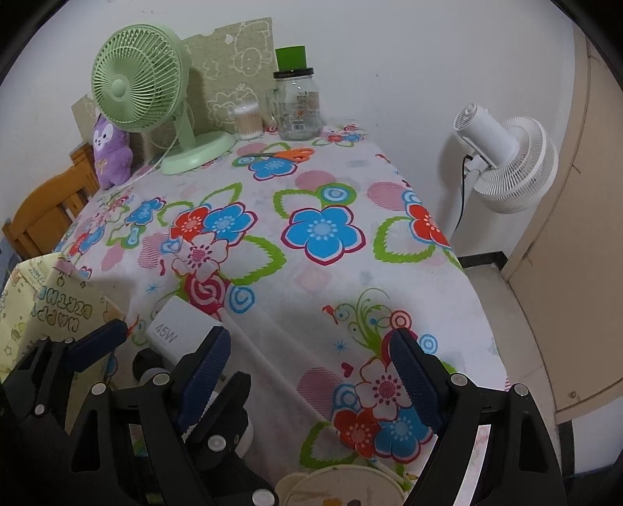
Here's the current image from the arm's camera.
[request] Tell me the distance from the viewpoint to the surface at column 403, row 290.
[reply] 0.183 metres
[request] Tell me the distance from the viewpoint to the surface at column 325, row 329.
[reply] 0.169 metres
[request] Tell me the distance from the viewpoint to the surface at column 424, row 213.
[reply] 0.245 metres
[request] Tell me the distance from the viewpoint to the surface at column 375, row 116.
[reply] 0.496 metres
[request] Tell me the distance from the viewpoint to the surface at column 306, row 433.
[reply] 0.123 metres
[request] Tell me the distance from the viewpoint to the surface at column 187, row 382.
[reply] 0.070 metres
